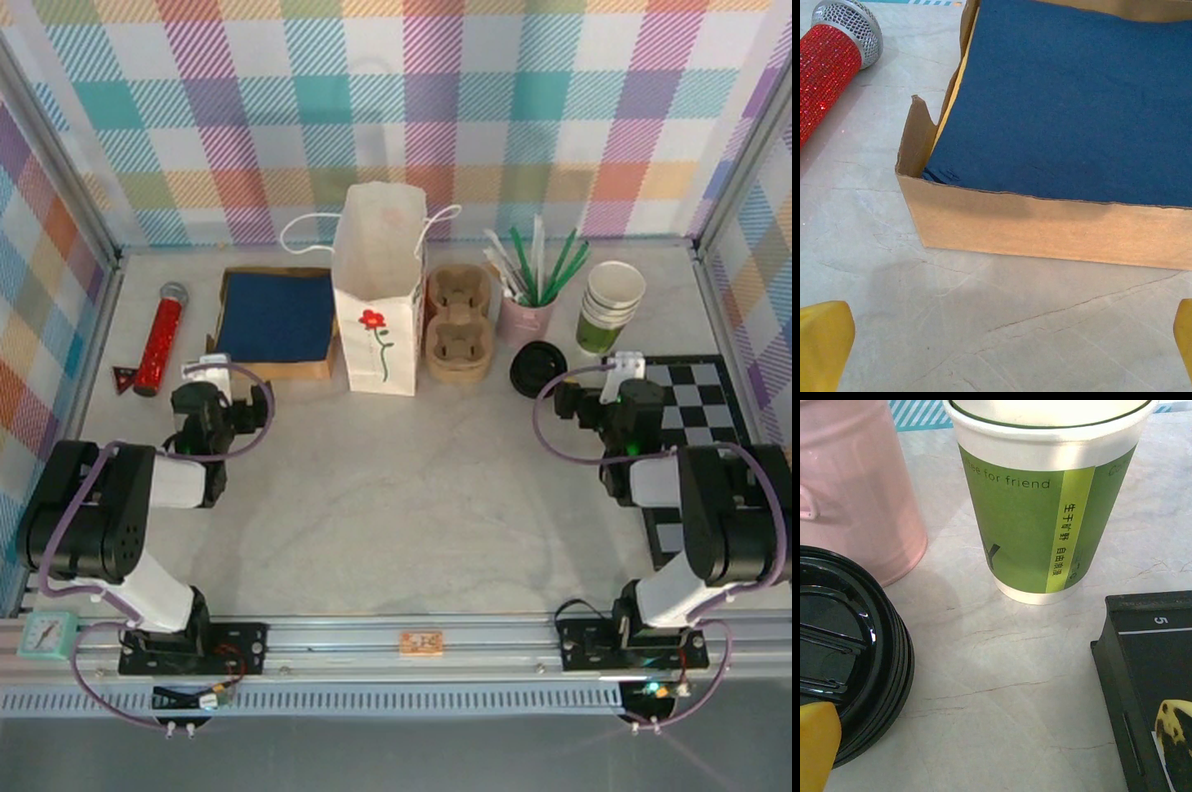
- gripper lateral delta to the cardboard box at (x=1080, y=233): right: 1.2 in
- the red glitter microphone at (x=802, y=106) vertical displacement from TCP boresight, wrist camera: up: 1.5 in
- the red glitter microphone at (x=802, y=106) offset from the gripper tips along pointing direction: 5.1 in
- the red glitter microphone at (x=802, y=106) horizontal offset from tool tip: left: 4.9 in
